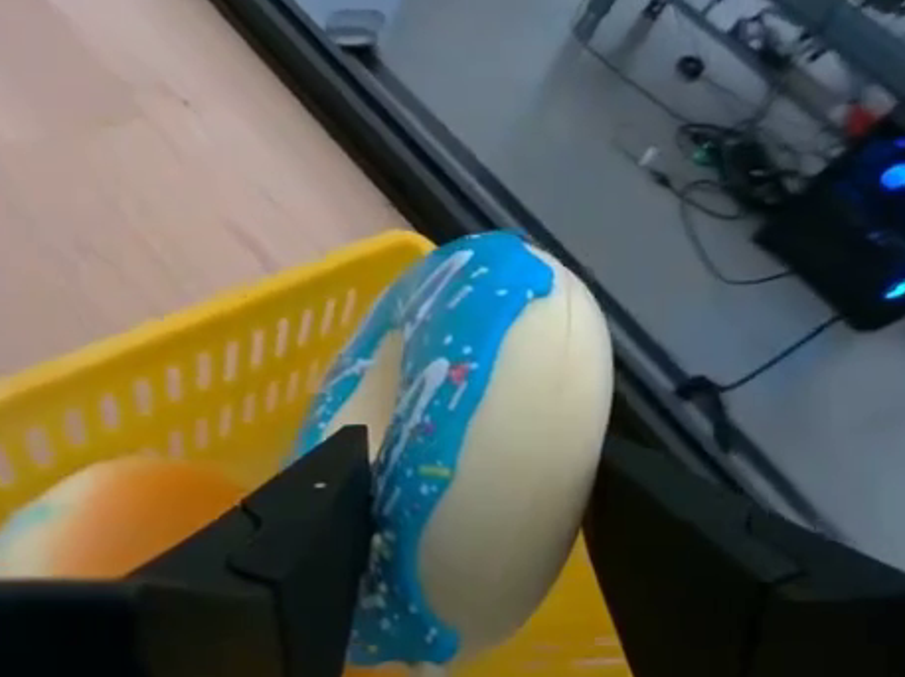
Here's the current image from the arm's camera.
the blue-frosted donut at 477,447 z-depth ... 8.3 centimetres
